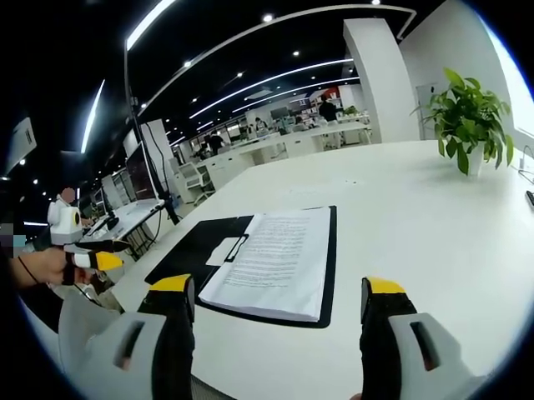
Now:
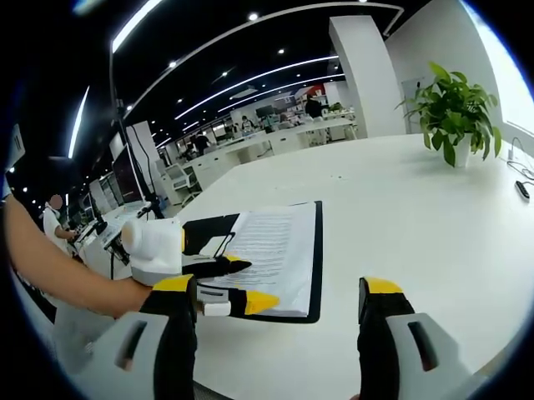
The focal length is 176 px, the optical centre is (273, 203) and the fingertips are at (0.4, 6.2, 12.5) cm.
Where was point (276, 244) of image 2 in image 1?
[290, 248]
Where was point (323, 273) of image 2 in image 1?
[335, 278]
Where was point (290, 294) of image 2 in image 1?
[302, 298]
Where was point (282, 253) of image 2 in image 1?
[295, 257]
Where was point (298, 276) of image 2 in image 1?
[310, 280]
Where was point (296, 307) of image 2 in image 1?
[307, 311]
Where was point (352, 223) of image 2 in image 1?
[365, 229]
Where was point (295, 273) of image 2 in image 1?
[308, 277]
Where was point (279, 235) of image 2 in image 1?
[293, 239]
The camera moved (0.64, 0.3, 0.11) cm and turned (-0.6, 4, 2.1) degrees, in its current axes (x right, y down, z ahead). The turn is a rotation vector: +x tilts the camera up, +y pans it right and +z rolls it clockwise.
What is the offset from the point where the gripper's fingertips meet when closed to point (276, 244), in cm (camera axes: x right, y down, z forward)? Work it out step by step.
Same point in image 1: (290, 248)
Lens distortion: small
Corrected for the turn = (290, 248) rotated by (0.6, -4, -2.1) degrees = (279, 245)
Shift in x = 279 − 276 = 3 px, too small to triangulate
Depth by eye ≈ 34.2 cm
Right of the camera = (x − centre x) × depth ÷ focal length = (276 − 273) × 34.2 ÷ 176 = 0.6 cm
Down from the camera = (y − centre y) × depth ÷ focal length = (244 − 203) × 34.2 ÷ 176 = 8.0 cm
Offset = (right, down, depth) − fingertips = (0.6, 8.0, 34.2) − (0.4, 6.2, 12.5) = (0.2, 1.8, 21.7) cm
Between the fingers? no
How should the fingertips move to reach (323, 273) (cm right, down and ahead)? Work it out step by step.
Same point in image 1: (335, 278)
Lens distortion: too large to triangulate
Depth by eye ≈ 25.4 cm
Right of the camera ≈ 7.8 cm
Down from the camera ≈ 11.1 cm
Offset = (right, down, depth) − fingertips = (7.8, 11.1, 25.4) − (0.4, 6.2, 12.5) = (7.4, 4.9, 12.9) cm
Between the fingers? no
